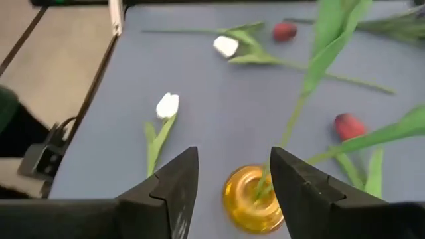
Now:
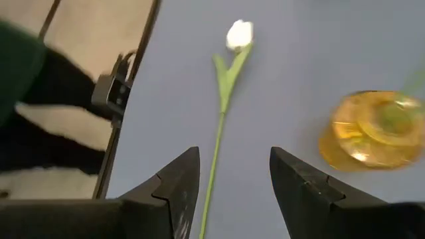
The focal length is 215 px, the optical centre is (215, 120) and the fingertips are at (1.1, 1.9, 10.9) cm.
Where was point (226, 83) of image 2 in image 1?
[154, 150]
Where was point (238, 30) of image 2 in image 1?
[166, 103]
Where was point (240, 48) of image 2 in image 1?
[167, 117]
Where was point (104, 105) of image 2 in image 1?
[30, 176]
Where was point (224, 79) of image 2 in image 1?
[152, 146]
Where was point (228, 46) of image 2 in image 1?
[157, 117]
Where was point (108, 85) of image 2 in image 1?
[37, 156]
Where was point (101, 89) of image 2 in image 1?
[28, 160]
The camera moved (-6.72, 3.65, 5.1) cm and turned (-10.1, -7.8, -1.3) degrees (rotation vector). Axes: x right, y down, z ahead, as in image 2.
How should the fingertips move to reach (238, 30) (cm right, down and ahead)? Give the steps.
In image 1: (166, 103)
Lens distortion: small
Without the rotation = (166, 103) rotated by (10.1, 7.8, 1.3) degrees = (196, 64)
Parallax in x = 196 - 238 = -42 px
Pixels from centre = 196 - 215 = -19 px
Depth = (focal length * move right - pixels from centre * move ahead) / parallax = (215 * (-6.72) - (-19) * 5.1) / (-42) = (-1444.8 - (-96.9)) / (-42) = -1347.9 / (-42) = 32.1 cm
Right of the camera ≈ 3.5 cm
Down from the camera ≈ -13.6 cm
From the fingertips = (right, down, depth) - fingertips = (3.5, -13.6, 32.1) - (1.1, 1.9, 10.9) = (2.4, -15.5, 21.2) cm
Between the fingers? no
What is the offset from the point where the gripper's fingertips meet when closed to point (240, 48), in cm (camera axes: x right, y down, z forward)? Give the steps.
In image 1: (167, 117)
Lens distortion: small
Without the rotation = (167, 117) rotated by (10.1, 7.8, 1.3) degrees = (197, 78)
Parallax in x = 197 - 240 = -43 px
Pixels from centre = 197 - 215 = -18 px
Depth = (focal length * move right - pixels from centre * move ahead) / parallax = (215 * (-6.72) - (-18) * 5.1) / (-43) = (-1444.8 - (-91.8)) / (-43) = -1353 / (-43) = 31.5 cm
Right of the camera = (x - centre x) * depth / focal length = (240 - 215) * 31.5 / 215 = 3.7 cm
Down from the camera = (y - centre y) * depth / focal length = (48 - 120) * 31.5 / 215 = -10.5 cm
From the fingertips = (right, down, depth) - fingertips = (3.7, -10.5, 31.5) - (1.1, 1.9, 10.9) = (2.6, -12.4, 20.6) cm
Between the fingers? no
